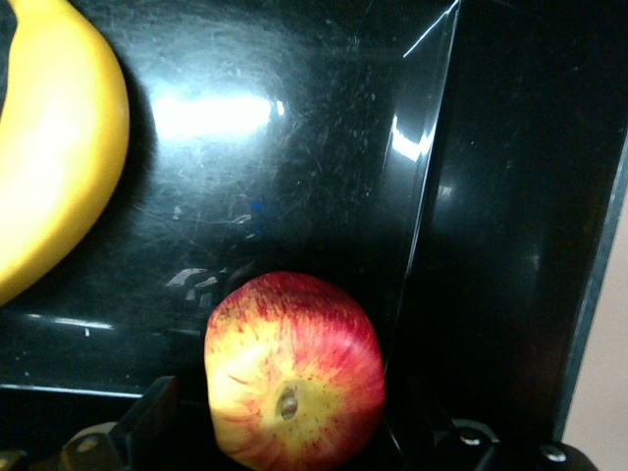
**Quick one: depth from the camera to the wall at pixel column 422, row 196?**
Roughly 18.5 centimetres.

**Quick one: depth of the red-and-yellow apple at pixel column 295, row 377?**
Roughly 12.5 centimetres.

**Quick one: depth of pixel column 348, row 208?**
Roughly 18.3 centimetres.

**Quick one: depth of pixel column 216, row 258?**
Roughly 17.9 centimetres.

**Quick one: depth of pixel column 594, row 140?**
Roughly 9.8 centimetres.

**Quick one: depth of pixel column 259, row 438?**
Roughly 12.7 centimetres.

